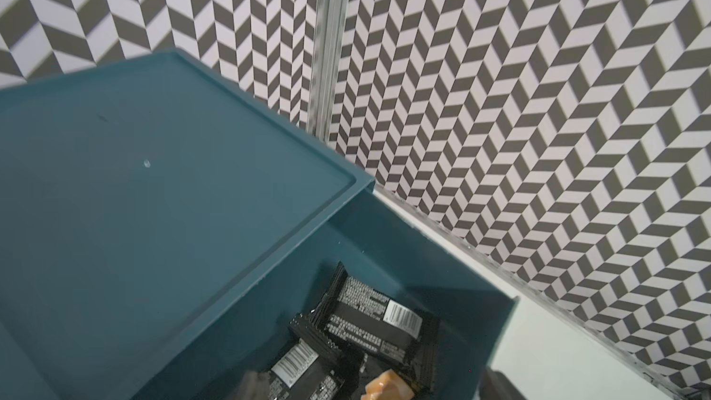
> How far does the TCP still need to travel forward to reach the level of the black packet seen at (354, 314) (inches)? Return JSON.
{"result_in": 3.8}
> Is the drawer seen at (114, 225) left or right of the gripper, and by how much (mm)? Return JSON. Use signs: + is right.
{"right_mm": -119}
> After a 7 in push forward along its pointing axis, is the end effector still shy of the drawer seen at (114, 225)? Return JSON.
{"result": false}
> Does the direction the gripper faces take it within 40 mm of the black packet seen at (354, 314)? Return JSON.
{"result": false}
